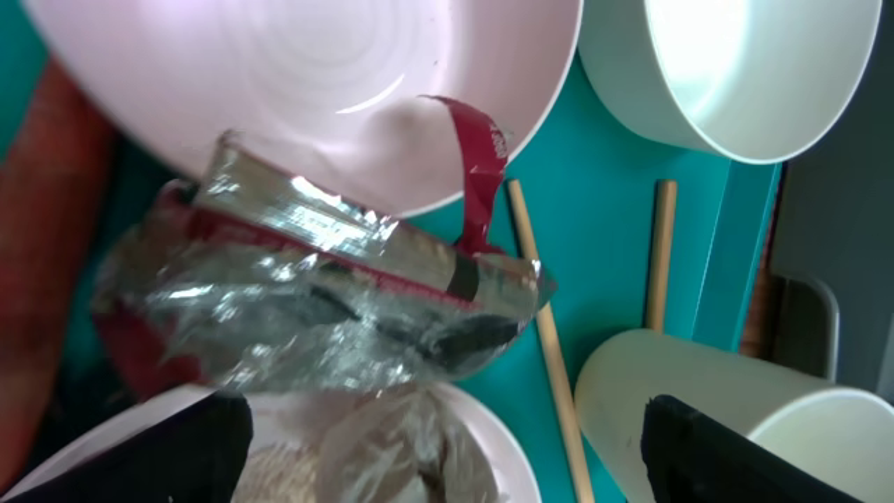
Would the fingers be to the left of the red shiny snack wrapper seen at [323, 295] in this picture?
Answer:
no
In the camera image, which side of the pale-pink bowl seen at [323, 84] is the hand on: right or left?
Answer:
right
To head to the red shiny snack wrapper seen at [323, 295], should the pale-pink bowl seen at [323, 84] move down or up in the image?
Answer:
down
